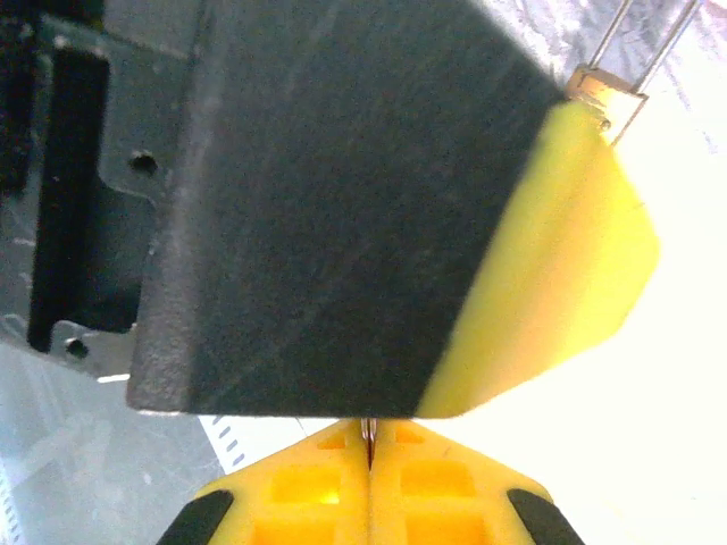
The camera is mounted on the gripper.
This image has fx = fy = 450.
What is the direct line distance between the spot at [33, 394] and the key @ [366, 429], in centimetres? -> The distance is about 53.6 centimetres.
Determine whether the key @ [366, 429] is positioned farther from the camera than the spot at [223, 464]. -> no
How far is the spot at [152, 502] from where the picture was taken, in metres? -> I'd estimate 0.363 metres.
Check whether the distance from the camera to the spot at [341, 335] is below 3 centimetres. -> no
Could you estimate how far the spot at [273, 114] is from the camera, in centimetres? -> The camera is 4.1 centimetres from the spot at [273, 114].
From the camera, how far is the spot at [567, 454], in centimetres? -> 20.0 centimetres.
